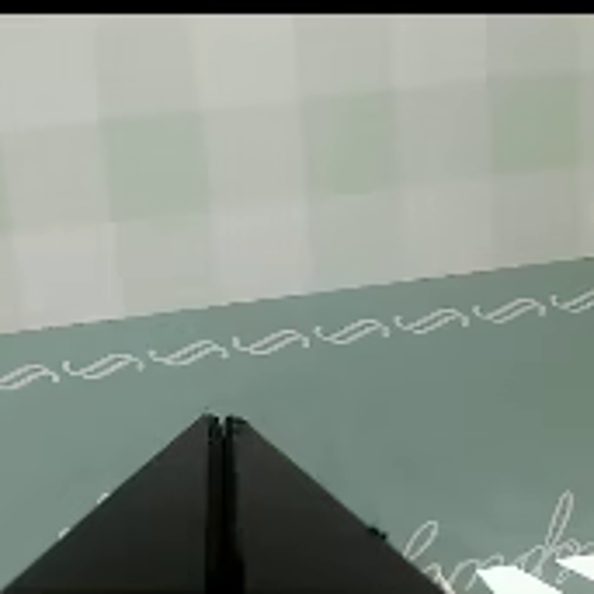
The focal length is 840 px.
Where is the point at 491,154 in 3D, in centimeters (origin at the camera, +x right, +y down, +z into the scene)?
(7.9, -5.8, 34.9)

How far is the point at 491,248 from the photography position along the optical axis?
356mm

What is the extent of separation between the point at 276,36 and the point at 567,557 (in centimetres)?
26.5

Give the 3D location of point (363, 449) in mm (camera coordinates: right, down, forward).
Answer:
(28, 66, 361)

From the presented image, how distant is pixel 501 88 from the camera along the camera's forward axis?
344mm

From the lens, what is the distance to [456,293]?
357 millimetres

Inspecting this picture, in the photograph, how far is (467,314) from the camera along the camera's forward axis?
1.181ft

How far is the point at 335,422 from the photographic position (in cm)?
35.6

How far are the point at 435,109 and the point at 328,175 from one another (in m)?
0.05

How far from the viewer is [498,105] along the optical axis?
13.59 inches

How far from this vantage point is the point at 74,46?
0.31 metres

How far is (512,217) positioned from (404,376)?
80 mm

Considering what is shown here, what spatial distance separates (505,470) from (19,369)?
8.45 inches

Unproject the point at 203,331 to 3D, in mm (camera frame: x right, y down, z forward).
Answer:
(-38, 14, 338)

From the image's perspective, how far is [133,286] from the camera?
0.33 meters

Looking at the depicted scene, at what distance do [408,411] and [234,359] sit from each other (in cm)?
7.9

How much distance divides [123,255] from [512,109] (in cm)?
16.7

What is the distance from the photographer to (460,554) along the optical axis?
1.241 feet
